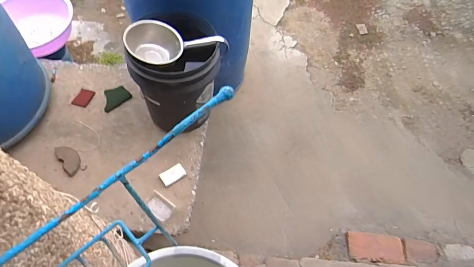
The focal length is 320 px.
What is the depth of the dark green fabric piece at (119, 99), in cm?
133.3
